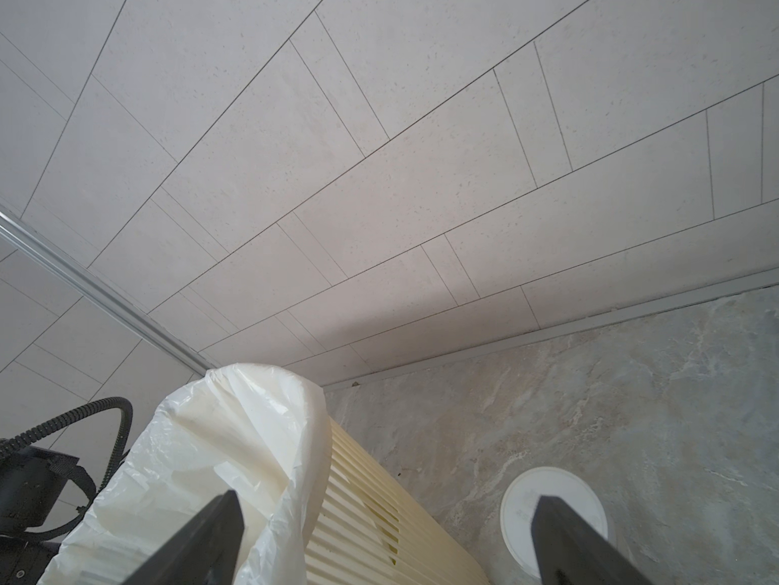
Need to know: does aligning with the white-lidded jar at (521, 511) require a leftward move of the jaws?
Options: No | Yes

No

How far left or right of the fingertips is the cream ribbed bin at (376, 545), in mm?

Left by 7 millimetres.

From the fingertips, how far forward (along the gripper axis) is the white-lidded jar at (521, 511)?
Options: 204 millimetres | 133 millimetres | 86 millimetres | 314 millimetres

86 millimetres

